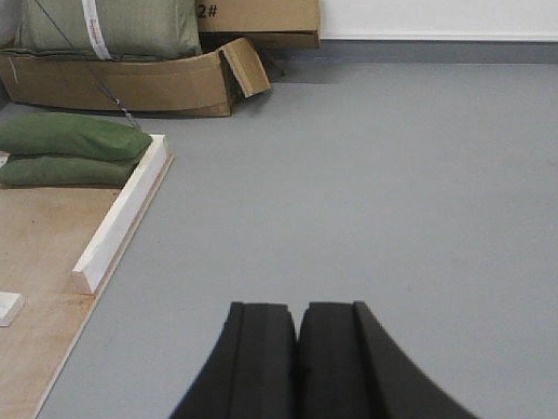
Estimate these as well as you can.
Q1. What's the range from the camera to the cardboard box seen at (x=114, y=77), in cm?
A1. Looking through the camera, the cardboard box seen at (x=114, y=77) is about 202.7 centimeters away.

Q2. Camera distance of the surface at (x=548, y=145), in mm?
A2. The surface at (x=548, y=145) is at a depth of 1864 millimeters.

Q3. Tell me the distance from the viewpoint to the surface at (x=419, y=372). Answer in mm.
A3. Seen from the camera, the surface at (x=419, y=372) lies at a depth of 110 millimeters.

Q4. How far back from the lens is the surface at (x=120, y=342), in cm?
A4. The surface at (x=120, y=342) has a depth from the camera of 126.5 centimeters.

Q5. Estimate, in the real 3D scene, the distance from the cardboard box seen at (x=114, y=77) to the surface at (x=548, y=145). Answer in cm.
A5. The distance from the cardboard box seen at (x=114, y=77) to the surface at (x=548, y=145) is 159.7 centimeters.

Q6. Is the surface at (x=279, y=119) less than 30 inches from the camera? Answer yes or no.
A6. No.

